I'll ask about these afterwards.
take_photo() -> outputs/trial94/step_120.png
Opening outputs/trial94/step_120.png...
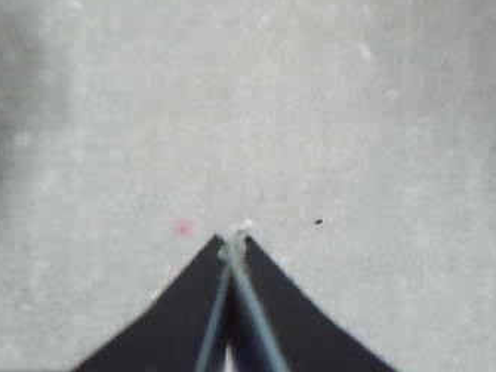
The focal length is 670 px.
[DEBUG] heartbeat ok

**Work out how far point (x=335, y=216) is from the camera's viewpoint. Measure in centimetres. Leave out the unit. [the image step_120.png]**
45.1

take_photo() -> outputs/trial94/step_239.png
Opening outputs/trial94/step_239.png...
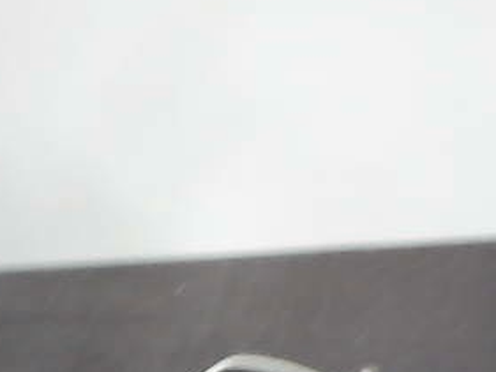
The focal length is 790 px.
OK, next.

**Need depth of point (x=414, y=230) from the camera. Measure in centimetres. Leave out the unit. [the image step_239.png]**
82.8

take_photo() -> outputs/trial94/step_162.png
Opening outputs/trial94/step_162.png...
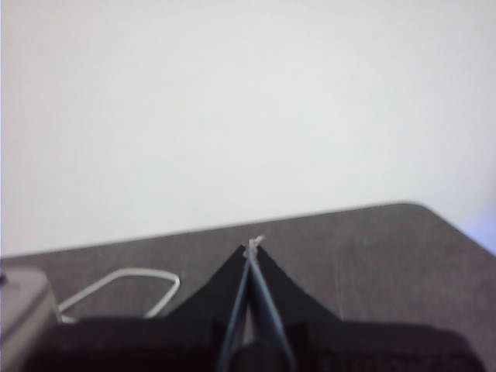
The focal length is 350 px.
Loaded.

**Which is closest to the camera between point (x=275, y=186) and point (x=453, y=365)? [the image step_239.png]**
point (x=453, y=365)

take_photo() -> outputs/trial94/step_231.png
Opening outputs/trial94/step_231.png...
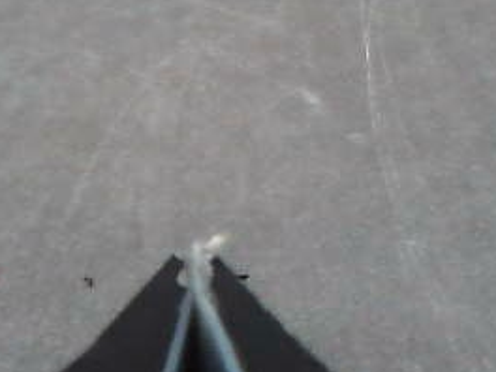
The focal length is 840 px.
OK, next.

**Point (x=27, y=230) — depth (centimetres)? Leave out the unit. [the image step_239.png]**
94.3

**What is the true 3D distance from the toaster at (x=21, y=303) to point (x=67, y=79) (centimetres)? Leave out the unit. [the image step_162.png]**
56.2

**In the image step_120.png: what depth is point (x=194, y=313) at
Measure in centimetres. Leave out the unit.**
9.8

